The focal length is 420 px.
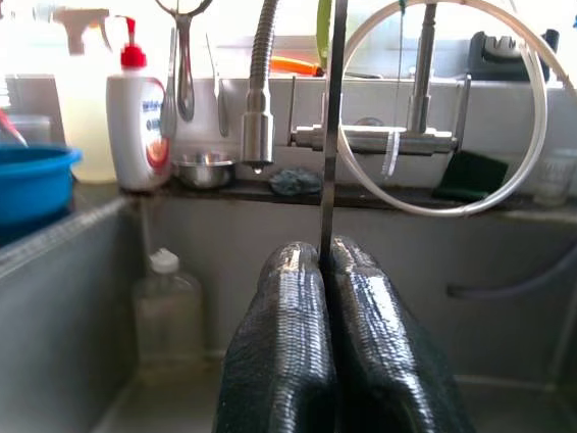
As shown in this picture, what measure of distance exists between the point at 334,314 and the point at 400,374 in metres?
0.018

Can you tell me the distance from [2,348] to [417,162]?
442 millimetres

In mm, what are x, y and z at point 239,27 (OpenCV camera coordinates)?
(-61, -235, 508)

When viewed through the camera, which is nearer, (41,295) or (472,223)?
(41,295)

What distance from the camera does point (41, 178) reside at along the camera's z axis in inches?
14.21

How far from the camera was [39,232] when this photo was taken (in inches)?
13.79

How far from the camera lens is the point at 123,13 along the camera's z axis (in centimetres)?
48.1

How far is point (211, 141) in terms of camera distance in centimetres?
51.8

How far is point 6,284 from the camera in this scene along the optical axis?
30.4 centimetres

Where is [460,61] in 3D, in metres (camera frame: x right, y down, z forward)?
(0.218, -0.197, 0.519)

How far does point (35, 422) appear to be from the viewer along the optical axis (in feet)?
1.088

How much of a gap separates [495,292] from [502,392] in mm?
129

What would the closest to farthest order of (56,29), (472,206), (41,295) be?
(41,295)
(472,206)
(56,29)

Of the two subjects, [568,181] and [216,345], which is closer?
[568,181]

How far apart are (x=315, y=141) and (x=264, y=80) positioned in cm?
17.8

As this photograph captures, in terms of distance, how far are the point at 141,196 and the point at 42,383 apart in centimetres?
22.4

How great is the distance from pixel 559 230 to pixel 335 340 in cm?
47.0

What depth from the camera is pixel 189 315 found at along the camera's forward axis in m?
0.480

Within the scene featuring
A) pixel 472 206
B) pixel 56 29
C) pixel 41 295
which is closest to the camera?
pixel 41 295

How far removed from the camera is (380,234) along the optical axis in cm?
47.1

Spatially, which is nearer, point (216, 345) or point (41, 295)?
point (41, 295)

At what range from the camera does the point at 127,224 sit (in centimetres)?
46.8

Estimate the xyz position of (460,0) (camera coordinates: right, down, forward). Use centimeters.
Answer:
(17.1, -21.5, 40.7)
